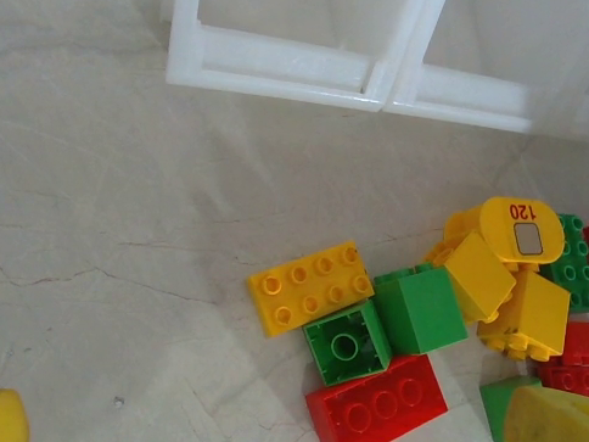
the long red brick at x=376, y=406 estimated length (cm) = 6.6
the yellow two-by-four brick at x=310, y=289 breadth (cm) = 3.1
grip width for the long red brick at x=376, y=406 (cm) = 3.1
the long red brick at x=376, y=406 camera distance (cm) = 22.6
